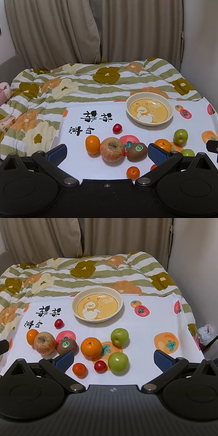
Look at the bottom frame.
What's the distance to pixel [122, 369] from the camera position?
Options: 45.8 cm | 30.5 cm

30.5 cm

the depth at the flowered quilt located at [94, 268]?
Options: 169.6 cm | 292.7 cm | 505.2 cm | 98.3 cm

98.3 cm

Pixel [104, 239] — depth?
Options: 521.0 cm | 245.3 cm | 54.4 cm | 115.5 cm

115.5 cm

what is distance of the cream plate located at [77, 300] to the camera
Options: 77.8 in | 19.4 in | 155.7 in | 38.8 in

19.4 in

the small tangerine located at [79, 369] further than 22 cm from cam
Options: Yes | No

Yes

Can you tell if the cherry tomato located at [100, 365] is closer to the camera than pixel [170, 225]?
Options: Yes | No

Yes

